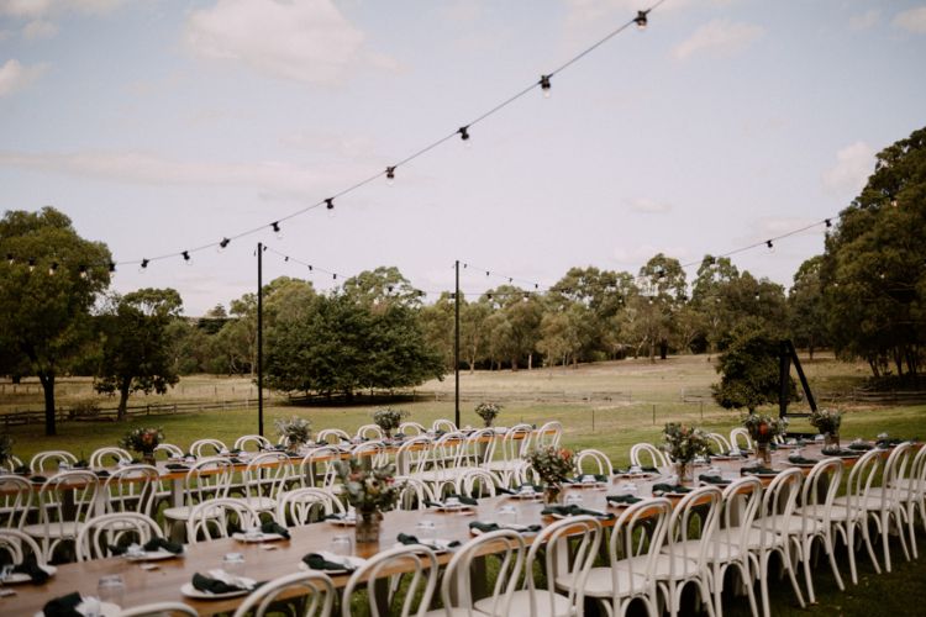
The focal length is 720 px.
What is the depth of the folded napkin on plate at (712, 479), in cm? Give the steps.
Opposite edges: (698, 477), (731, 481)
True size ≈ 27.9 cm
Apparent size = √((731 − 698)² + (481 − 477)²) = 33 px
Distance = focal length × true size / apparent size = 720 × 27.9 / 33 = 608.7 cm
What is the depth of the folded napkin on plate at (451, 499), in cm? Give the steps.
Opposite edges: (424, 502), (477, 501)
True size ≈ 37.4 cm
Apparent size = √((477 − 424)² + (502 − 501)²) = 53 px
Distance = focal length × true size / apparent size = 720 × 37.4 / 53 = 508.1 cm
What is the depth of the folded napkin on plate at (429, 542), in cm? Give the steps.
Opposite edges: (396, 537), (459, 546)
True size ≈ 34.4 cm
Apparent size = √((459 − 396)² + (546 − 537)²) = 64 px
Distance = focal length × true size / apparent size = 720 × 34.4 / 64 = 387.0 cm
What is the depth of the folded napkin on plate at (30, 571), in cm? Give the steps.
Opposite edges: (23, 559), (46, 582)
True size ≈ 15.1 cm
Apparent size = √((46 − 23)² + (582 − 559)²) = 33 px
Distance = focal length × true size / apparent size = 720 × 15.1 / 33 = 329.5 cm
